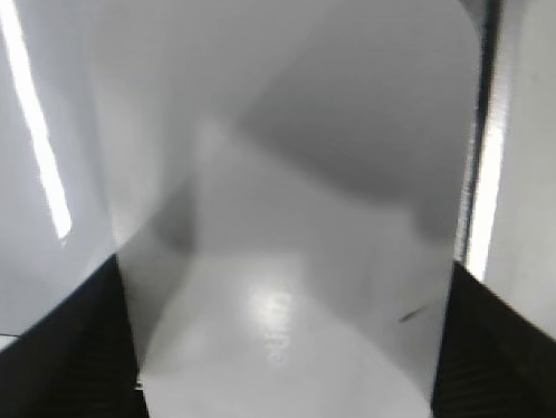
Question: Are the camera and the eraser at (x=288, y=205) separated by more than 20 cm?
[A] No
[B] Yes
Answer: [A]

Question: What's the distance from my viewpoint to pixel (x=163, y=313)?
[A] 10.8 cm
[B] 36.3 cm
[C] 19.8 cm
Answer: [A]

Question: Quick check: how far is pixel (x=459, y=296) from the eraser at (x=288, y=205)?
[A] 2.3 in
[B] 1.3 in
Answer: [B]

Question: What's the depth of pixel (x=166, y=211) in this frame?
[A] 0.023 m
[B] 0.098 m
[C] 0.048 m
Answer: [B]

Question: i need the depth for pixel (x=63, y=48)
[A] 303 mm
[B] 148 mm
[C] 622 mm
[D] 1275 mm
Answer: [B]

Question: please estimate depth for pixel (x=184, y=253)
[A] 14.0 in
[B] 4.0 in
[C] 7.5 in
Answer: [B]

